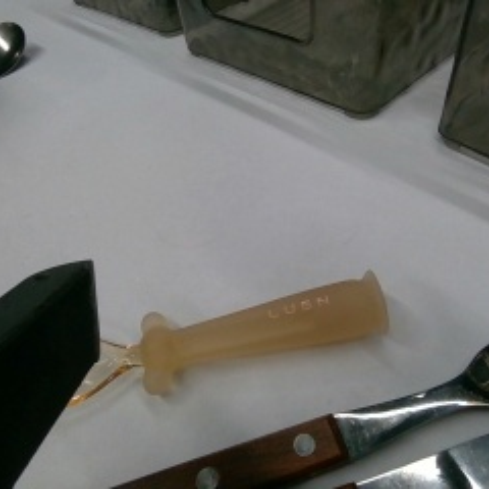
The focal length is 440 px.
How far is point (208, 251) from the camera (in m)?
0.18
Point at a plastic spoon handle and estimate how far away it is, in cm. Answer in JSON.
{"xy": [274, 316], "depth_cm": 13.8}
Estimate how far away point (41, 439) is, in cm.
7.1
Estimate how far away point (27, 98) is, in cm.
28.7
